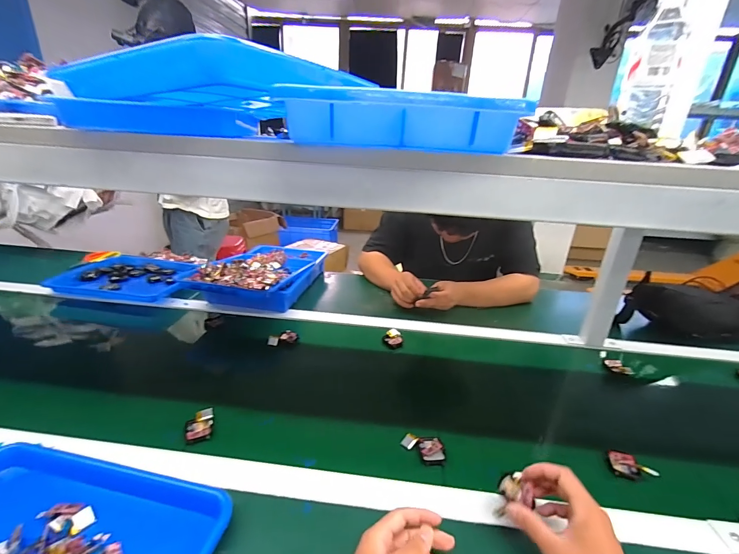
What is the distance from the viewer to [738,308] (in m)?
0.811

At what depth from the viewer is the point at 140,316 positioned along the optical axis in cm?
88.8

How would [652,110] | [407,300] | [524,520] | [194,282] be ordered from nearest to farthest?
[524,520], [652,110], [194,282], [407,300]

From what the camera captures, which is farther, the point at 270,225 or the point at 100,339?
the point at 270,225

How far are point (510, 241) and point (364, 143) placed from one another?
77.5cm

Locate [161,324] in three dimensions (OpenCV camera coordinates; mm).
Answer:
(-551, 126, 911)

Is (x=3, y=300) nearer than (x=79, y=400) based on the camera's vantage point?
No

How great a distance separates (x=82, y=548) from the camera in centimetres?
34.7

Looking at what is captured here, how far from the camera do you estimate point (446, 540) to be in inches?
14.15

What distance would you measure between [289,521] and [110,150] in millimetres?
445

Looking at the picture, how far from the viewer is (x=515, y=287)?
35.91 inches

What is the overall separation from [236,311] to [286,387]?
0.227m

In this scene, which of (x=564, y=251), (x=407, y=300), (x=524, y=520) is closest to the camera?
(x=524, y=520)

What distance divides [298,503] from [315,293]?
0.653m

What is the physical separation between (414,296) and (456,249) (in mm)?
246

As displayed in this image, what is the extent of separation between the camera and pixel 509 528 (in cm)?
39.4

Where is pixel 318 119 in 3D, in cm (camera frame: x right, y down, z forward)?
(-4.2, -13.1, 28.6)

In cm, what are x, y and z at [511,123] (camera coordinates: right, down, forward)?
(12.1, -13.1, 29.4)

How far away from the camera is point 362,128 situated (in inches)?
11.59

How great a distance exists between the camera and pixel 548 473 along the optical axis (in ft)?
1.253

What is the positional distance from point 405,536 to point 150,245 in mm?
2447

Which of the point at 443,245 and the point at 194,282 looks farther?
the point at 443,245

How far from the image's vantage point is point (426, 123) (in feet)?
0.967
